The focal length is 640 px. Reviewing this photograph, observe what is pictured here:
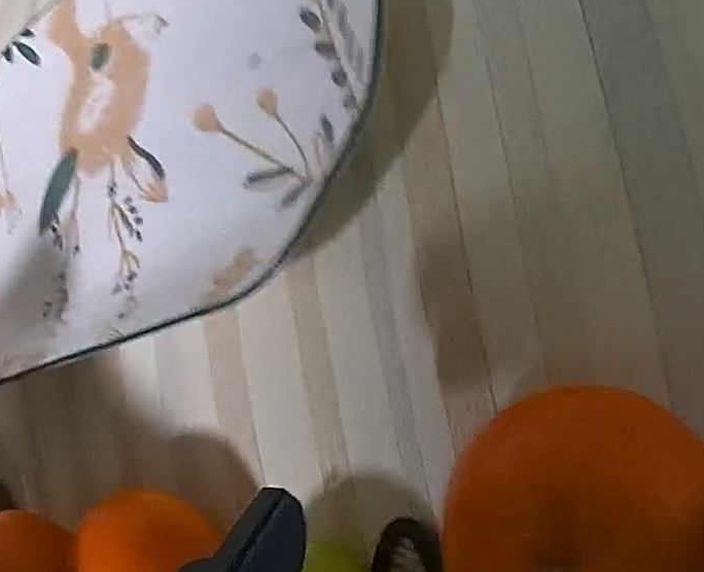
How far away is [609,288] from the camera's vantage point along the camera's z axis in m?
0.147

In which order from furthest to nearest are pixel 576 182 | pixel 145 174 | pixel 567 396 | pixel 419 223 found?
pixel 145 174, pixel 419 223, pixel 576 182, pixel 567 396

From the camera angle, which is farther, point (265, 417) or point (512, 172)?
point (265, 417)

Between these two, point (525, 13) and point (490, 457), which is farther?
point (525, 13)

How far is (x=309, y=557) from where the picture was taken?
159mm

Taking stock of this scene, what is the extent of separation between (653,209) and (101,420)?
220mm

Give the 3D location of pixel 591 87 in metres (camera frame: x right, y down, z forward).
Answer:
(0.060, -0.053, 0.153)

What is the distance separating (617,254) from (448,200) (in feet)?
0.159

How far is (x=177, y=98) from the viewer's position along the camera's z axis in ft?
0.731

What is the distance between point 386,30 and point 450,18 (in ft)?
0.069

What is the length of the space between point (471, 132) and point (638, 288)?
6.2 cm

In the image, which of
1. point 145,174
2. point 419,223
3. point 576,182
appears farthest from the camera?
point 145,174

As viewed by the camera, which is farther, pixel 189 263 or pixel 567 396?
pixel 189 263

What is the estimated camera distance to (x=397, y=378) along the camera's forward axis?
6.94 inches

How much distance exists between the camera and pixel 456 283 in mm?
169

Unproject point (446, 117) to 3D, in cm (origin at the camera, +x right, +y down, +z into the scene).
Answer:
(2.5, -4.7, 17.4)

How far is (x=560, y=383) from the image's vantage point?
15.2cm

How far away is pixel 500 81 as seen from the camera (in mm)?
166

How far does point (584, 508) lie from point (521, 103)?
0.355 feet

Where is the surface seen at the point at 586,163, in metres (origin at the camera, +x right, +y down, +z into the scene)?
(0.058, -0.032, 0.152)

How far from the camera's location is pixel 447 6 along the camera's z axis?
17.7 centimetres

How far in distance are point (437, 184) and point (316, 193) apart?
0.036 metres

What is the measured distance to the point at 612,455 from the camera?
0.105m
